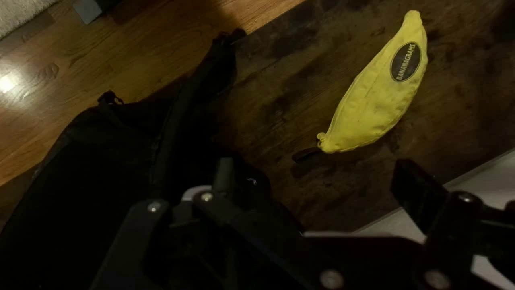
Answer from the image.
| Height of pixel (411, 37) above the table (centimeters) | 4.4 |
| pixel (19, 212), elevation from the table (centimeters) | 7.6 |
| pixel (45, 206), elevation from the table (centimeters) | 7.8 |
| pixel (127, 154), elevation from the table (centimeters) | 7.5 |
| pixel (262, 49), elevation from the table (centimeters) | 0.0 |
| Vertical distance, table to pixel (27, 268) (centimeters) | 9.5 |
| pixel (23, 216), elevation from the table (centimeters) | 7.8 |
